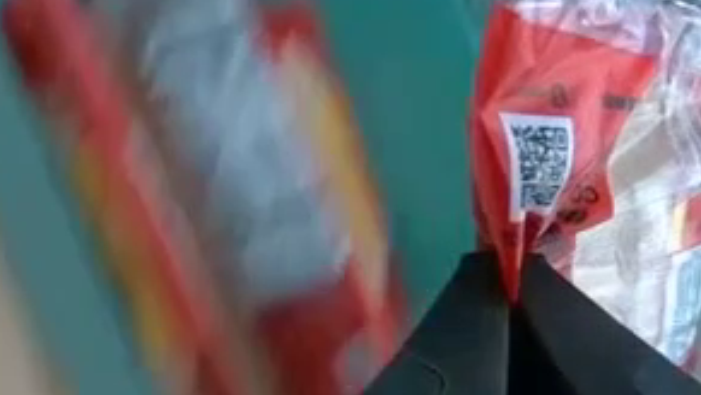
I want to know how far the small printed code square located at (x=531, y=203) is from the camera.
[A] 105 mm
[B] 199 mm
A
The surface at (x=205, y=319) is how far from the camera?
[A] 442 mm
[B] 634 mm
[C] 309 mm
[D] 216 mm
D
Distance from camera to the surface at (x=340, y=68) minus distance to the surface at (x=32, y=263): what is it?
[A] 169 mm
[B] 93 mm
B
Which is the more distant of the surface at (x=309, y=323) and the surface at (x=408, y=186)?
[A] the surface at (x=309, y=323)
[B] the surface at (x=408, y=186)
B
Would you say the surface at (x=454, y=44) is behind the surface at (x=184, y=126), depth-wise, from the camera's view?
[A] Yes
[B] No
A
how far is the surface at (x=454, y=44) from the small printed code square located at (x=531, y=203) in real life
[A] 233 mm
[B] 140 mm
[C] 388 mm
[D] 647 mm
A
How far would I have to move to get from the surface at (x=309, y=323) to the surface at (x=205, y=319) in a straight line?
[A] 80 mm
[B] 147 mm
A
